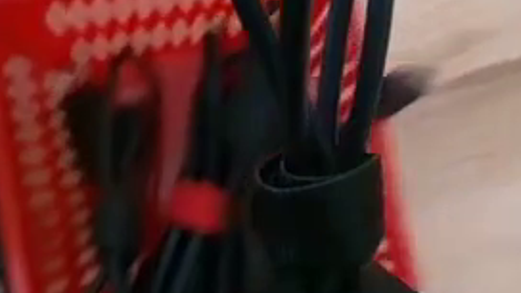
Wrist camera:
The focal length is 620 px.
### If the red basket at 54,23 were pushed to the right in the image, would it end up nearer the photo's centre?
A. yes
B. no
A

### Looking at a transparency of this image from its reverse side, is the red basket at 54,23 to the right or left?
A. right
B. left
A

